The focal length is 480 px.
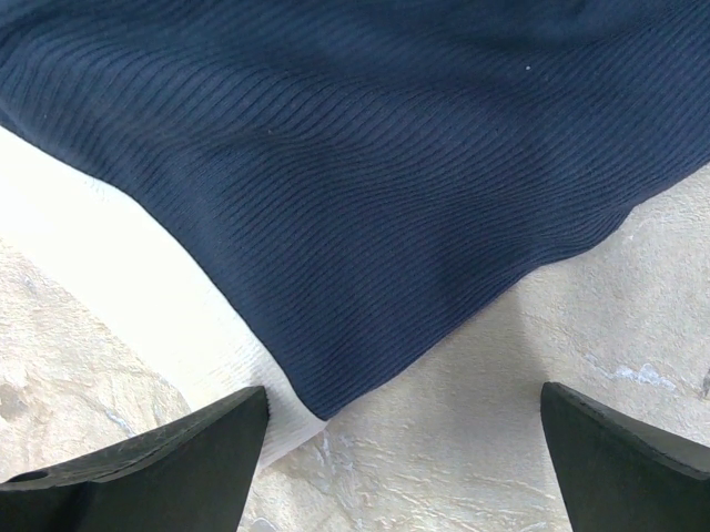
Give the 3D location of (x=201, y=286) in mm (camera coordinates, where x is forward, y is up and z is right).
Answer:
(158, -7, -48)

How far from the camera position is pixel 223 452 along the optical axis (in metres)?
0.112

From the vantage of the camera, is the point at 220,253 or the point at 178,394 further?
the point at 178,394

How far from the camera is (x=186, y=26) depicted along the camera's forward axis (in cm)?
11.5

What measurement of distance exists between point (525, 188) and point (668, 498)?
0.239ft

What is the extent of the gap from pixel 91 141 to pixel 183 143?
2.5 cm

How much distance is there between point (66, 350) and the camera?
170 mm

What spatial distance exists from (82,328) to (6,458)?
0.061 metres

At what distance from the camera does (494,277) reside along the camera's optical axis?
13.7 centimetres

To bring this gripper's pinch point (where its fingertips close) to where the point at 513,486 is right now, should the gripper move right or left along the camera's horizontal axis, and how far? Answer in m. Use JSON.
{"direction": "right", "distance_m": 0.039}

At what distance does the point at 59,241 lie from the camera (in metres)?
0.162

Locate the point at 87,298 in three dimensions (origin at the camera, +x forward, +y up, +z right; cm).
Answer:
(16.5, -1.1, -8.6)

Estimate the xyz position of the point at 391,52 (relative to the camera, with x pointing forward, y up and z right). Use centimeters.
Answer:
(11.4, 5.1, 0.9)

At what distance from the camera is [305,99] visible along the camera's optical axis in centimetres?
10.9

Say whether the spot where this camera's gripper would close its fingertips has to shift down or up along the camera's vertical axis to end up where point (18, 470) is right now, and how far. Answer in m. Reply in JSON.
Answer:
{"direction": "down", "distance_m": 0.035}

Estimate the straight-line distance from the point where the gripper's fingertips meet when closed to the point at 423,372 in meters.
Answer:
0.011

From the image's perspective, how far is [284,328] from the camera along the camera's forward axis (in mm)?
140

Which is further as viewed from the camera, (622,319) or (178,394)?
(178,394)

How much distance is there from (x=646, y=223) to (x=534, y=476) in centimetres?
8.9

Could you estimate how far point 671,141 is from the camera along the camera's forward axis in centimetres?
11.2

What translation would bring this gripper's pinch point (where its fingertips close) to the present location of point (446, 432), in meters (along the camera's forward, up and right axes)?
(0.010, -0.017, 0.016)

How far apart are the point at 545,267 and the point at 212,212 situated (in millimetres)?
95

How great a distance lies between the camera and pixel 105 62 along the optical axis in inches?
4.50

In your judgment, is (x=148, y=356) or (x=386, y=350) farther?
(x=148, y=356)
